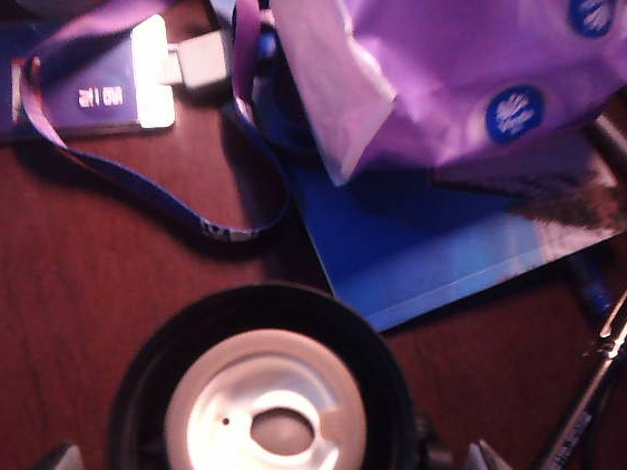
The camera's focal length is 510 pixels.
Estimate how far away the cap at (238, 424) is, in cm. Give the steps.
Real size ≈ 4.0 cm
Opposite edges: (165, 424), (364, 424)
Size in pixels = 364 - 165 = 199 px
Distance from the camera = focal length * real size / size in pixels = 510 * 4.0 / 199 = 10.3 cm
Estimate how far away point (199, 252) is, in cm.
22.6
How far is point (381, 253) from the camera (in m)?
0.23
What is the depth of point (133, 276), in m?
0.22
